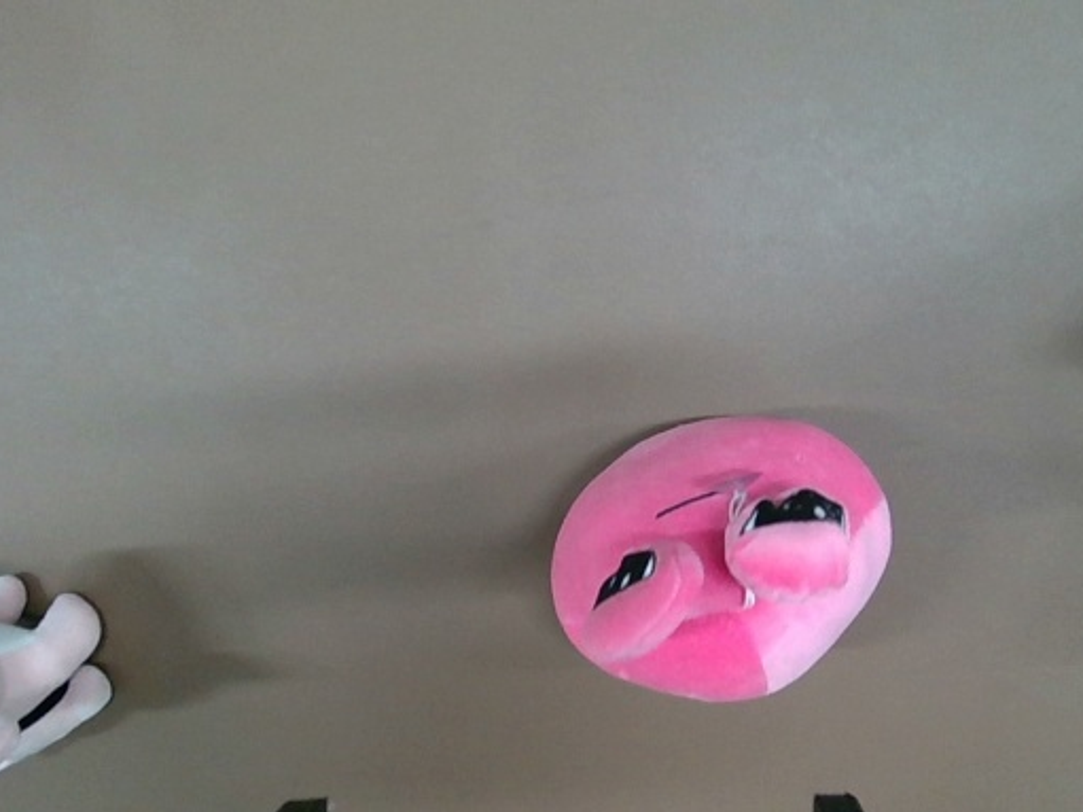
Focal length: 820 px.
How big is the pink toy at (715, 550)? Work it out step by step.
Actual size ≈ 15.1 cm
Edges: (621, 456), (822, 657)
Apparent size = sqrt((822 - 621)^2 + (657 - 456)^2) = 284 px
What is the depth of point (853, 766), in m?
0.560
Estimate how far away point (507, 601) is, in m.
0.547
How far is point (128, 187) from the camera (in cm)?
49.2
